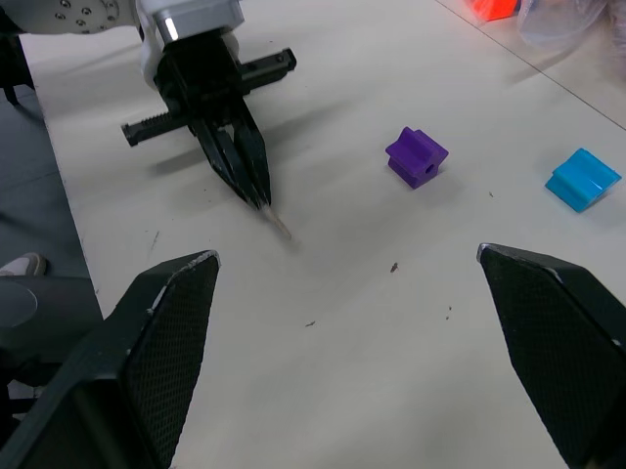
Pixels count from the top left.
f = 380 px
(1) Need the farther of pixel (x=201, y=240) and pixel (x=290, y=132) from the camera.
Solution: pixel (x=290, y=132)
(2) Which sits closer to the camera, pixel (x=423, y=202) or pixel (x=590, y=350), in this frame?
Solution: pixel (x=590, y=350)
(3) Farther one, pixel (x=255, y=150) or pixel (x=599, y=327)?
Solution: pixel (x=255, y=150)
